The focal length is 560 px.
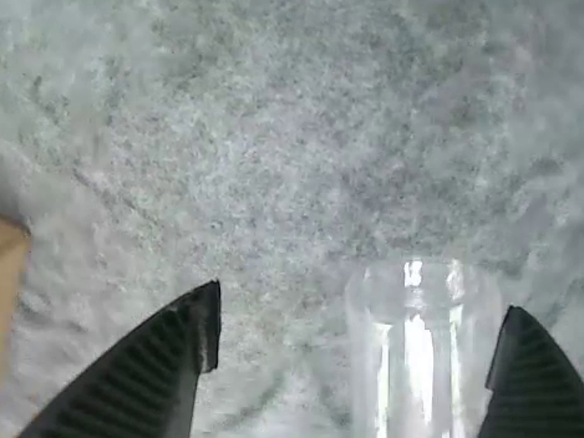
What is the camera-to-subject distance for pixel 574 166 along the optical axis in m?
0.166

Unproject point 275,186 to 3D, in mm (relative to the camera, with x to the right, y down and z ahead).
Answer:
(-5, -11, 183)

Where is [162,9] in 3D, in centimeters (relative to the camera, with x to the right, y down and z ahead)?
(-4.0, -6.5, 17.2)

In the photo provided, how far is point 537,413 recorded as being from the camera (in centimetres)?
9.2

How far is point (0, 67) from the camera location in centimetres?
18.6

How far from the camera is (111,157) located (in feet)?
0.623

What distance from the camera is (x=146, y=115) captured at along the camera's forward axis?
0.602ft

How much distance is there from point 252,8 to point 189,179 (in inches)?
2.30

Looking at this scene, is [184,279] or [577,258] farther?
[184,279]

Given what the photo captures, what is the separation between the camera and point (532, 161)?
0.168 meters

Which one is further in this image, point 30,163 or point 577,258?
point 30,163

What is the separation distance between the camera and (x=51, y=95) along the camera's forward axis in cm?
18.6

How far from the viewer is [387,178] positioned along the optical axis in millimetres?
176

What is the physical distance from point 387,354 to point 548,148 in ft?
0.276

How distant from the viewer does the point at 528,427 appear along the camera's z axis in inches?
3.54

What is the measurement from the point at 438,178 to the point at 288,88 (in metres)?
0.054

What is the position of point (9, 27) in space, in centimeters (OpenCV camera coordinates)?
(-9.2, -6.2, 18.2)

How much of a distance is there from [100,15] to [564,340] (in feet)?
0.592

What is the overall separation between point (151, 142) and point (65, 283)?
65 millimetres

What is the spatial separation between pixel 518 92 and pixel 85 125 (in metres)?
0.137

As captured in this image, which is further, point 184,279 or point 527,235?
point 184,279
